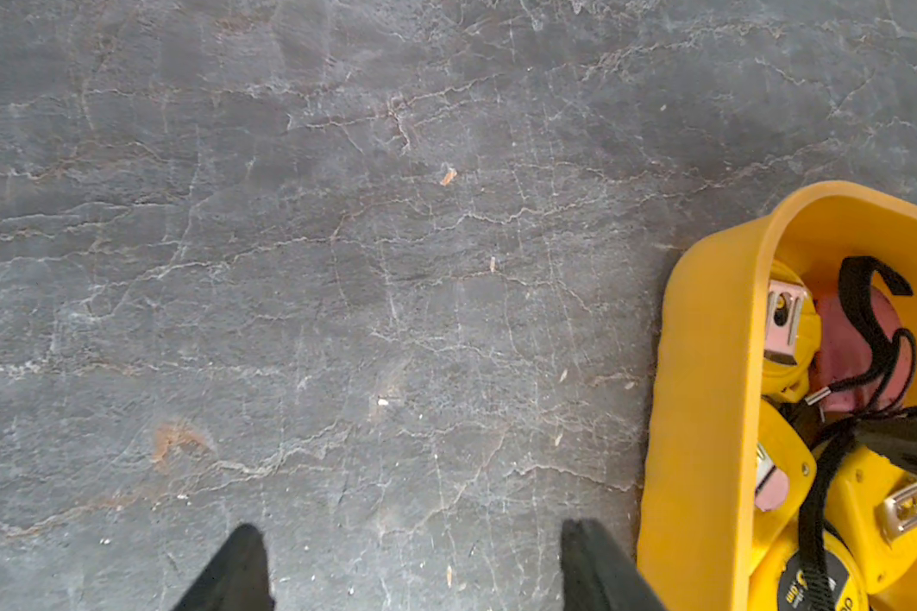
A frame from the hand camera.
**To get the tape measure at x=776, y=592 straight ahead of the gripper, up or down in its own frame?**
Move the gripper down.

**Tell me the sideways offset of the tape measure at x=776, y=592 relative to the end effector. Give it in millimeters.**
Should be 146mm to the right.

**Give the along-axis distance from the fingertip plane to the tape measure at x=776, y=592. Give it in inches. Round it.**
The tape measure at x=776, y=592: 3in.

